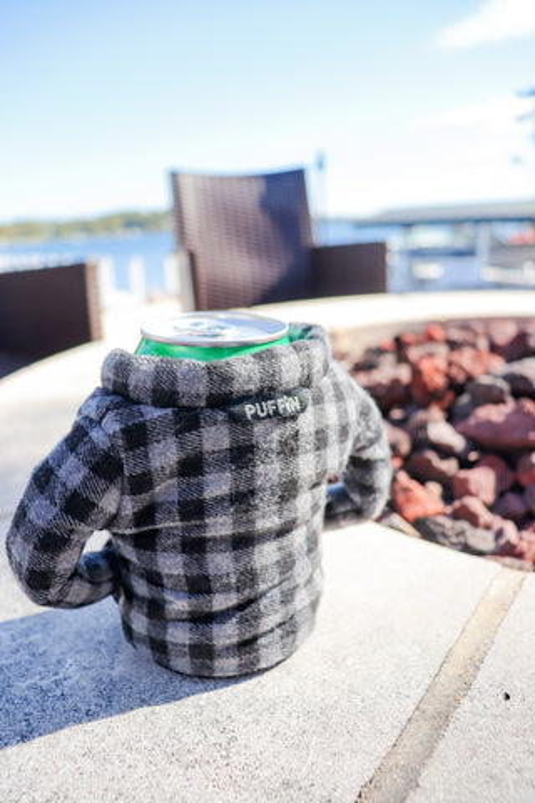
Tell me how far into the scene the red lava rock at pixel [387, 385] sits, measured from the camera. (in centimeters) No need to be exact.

69 cm

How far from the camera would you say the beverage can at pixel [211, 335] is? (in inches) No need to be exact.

14 in

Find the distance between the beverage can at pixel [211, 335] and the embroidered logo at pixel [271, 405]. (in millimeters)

37 mm

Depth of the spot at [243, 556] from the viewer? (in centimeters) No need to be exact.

35 cm

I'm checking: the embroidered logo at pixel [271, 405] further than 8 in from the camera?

yes

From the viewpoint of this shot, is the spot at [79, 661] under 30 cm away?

no

